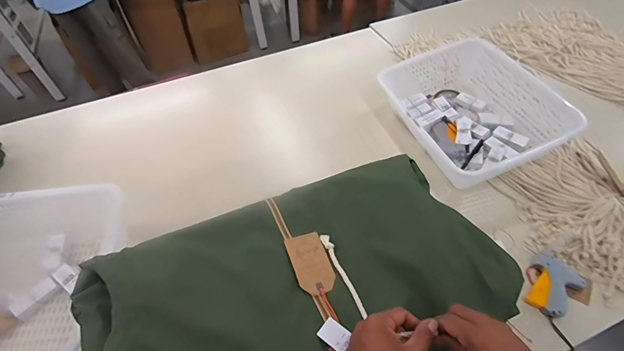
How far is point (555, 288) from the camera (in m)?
0.69
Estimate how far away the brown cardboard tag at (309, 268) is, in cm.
55.8
